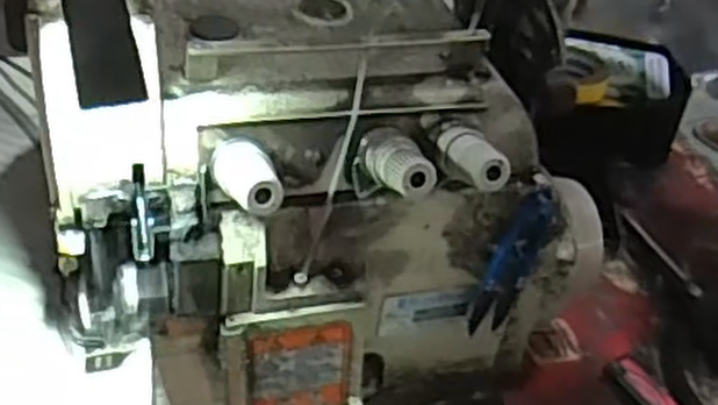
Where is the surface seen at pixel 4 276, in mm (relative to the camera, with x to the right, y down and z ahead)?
(-166, 35, 427)

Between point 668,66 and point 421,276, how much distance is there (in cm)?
40.0

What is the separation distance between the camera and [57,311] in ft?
1.36

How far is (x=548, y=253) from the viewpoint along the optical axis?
1.648 feet

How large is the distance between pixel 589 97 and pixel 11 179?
1.454 ft

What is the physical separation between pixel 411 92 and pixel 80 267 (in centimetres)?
17.0

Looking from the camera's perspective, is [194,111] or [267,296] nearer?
[194,111]

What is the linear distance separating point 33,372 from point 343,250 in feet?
0.50

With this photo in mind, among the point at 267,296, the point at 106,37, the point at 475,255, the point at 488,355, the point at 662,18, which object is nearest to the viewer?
the point at 106,37

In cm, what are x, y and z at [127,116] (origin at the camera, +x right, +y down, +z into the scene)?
(-9.6, -3.5, 37.6)

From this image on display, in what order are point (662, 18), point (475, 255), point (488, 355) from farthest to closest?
point (662, 18)
point (488, 355)
point (475, 255)

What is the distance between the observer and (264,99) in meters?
0.40

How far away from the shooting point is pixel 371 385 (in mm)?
525

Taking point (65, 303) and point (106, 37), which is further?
point (65, 303)

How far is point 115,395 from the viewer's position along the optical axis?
39.1cm

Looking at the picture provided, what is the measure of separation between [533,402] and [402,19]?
234mm

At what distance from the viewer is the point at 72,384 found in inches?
15.47

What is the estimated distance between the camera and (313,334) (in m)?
0.45

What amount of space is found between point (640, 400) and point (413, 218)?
0.663 feet

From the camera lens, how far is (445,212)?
1.473 ft

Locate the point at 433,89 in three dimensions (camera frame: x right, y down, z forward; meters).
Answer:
(0.034, -0.052, 0.418)

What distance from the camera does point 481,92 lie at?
42.6 cm
